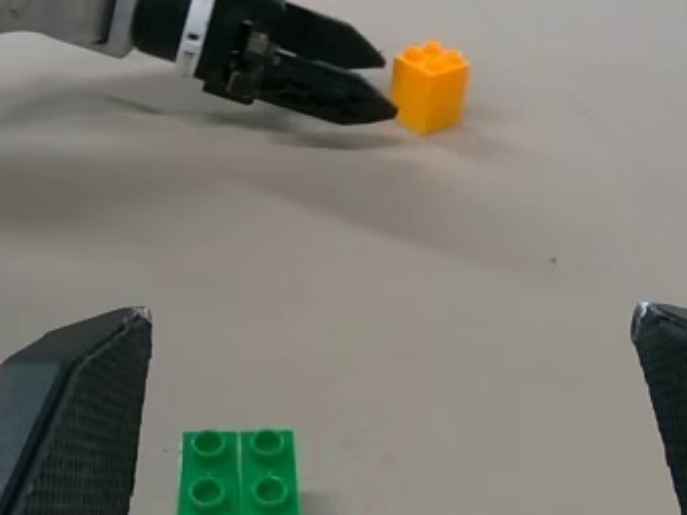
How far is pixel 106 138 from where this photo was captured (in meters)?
0.412

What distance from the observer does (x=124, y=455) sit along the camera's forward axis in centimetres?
9.0

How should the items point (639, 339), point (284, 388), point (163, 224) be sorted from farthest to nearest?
point (163, 224), point (284, 388), point (639, 339)

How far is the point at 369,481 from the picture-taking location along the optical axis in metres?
0.253

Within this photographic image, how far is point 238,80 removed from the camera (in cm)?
40.5

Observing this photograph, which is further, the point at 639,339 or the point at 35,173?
the point at 35,173

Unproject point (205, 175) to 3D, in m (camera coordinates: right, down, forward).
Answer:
(-0.068, -0.040, 0.391)

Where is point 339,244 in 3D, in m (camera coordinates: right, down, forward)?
(-0.002, -0.006, 0.357)

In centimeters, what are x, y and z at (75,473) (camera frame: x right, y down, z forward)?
(-2.5, 2.0, 7.3)

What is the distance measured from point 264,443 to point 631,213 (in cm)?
25.3

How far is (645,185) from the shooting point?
42.5 cm

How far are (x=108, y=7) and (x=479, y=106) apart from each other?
22.2 centimetres

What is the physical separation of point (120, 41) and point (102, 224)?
0.355 ft

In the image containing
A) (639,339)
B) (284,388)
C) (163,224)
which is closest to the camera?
(639,339)

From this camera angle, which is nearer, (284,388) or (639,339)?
(639,339)

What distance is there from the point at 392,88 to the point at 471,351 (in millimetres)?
198

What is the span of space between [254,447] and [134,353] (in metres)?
0.128

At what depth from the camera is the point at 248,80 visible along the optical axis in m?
0.405

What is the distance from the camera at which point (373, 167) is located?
415 millimetres

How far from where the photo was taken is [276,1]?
40.1 cm

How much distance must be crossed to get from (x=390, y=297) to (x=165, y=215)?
111 millimetres

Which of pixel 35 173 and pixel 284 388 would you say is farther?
pixel 35 173

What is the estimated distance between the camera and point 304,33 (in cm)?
43.3
